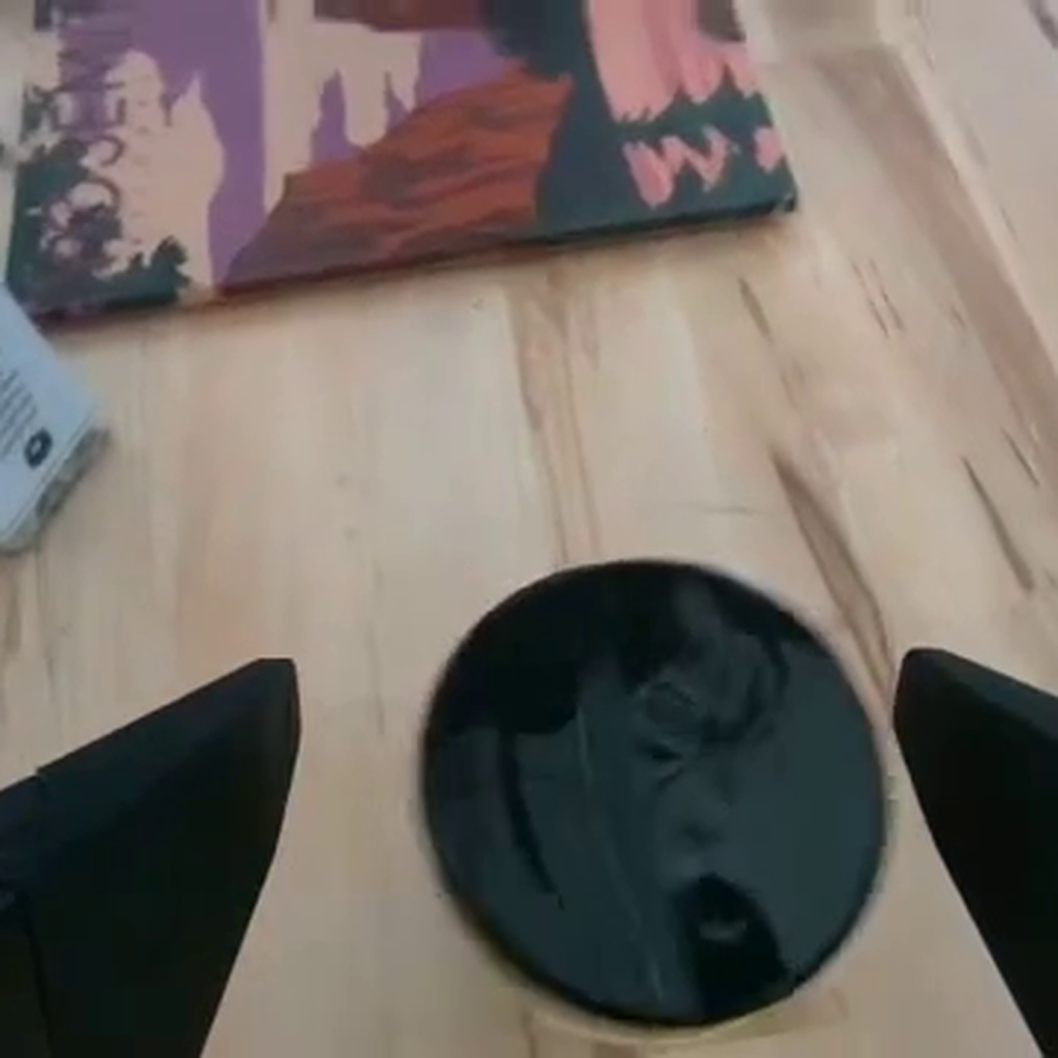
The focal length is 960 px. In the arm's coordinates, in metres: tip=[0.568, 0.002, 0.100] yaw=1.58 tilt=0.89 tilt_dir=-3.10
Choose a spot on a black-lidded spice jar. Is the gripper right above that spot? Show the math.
Black-lidded spice jar: pixel (656, 792)
Spot straight below the gripper: (607, 704)
Gap right in the image ≈ 0.004 m
Gap up in the image ≈ -0.015 m
Image right, in the arm's axes = (cos(yaw), sin(yaw)) = (cos(1.58), sin(1.58)) = (-0.009, 1.000)
Image up, in the arm's axes = (-sin(yaw), cos(yaw)) = (-1.000, -0.009)
Move = gap right × image right + gap up × image up = 0.004 × (-0.009, 1.000) + (-0.015) × (-1.000, -0.009) = (0.015, 0.004) m
Goal = tip + move = (0.568, 0.002) + (0.015, 0.004) = (0.583, 0.006) m
Length of the move = √(0.015² + 0.004²) = 0.016 m
Lined up (within 0.02 m)? 0.016 < 0.02, so yes
